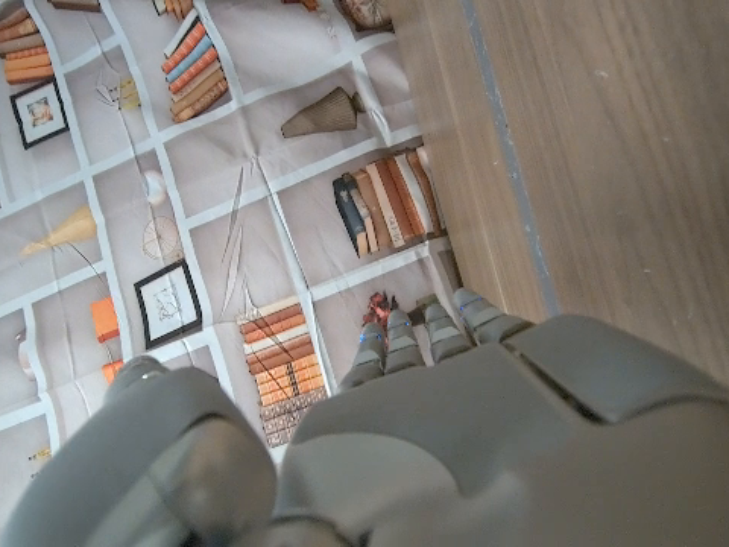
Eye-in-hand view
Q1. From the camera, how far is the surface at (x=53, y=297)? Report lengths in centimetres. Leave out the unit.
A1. 54.4

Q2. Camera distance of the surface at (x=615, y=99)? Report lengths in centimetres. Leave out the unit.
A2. 14.8

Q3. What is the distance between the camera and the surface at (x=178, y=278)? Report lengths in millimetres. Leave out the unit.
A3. 526

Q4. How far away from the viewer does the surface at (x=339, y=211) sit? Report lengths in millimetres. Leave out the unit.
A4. 512

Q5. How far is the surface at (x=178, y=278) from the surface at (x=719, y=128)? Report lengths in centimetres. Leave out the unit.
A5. 58.3

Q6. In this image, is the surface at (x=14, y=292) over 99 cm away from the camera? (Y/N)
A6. N

